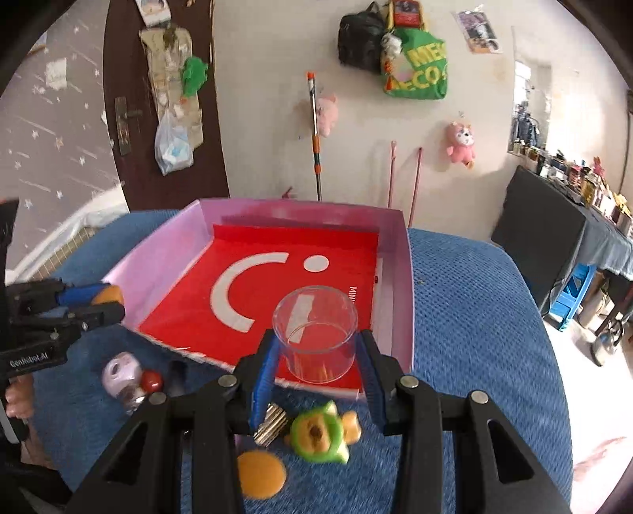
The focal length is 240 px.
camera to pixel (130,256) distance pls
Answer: About 23.8cm.
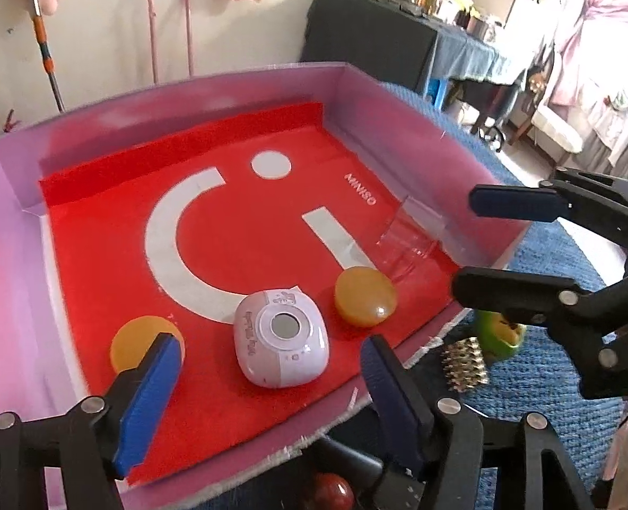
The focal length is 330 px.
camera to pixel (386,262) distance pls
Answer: About 22.5cm.
